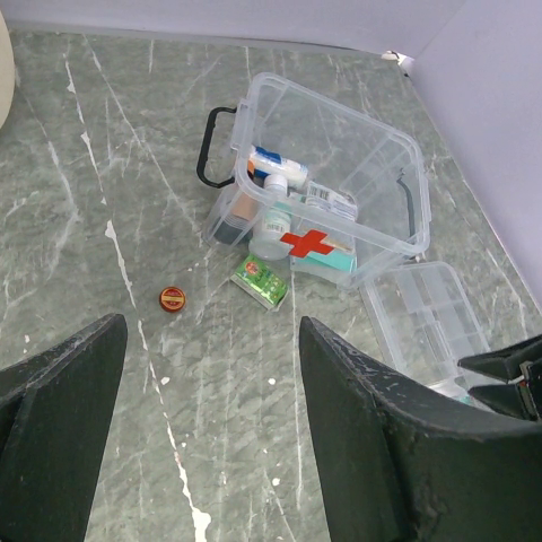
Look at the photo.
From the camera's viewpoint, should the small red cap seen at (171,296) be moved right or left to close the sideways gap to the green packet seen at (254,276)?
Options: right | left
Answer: right
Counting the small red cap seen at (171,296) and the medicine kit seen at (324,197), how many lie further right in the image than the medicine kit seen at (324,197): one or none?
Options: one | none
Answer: none
